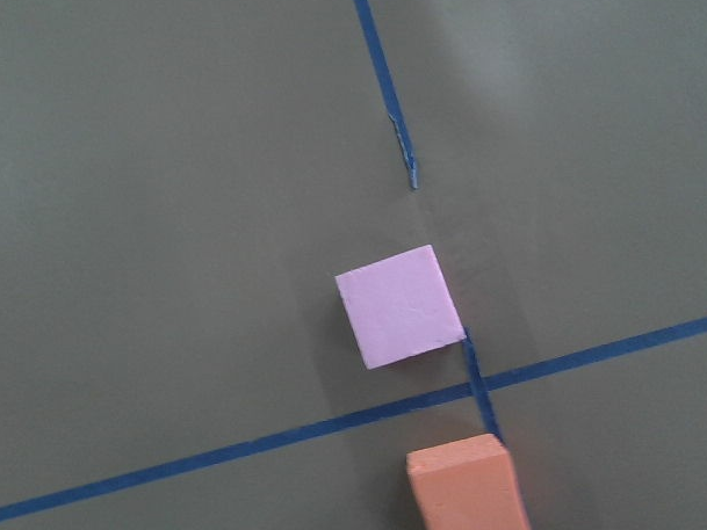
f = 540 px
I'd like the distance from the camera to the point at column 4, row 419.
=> About 39.7 centimeters.
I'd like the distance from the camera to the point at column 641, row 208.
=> About 37.8 centimeters.
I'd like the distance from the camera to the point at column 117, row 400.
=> About 39.3 centimeters.
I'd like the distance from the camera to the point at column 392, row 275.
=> About 32.8 centimeters.
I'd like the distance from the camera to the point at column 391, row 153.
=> About 39.5 centimeters.
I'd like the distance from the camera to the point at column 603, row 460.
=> About 36.3 centimeters.
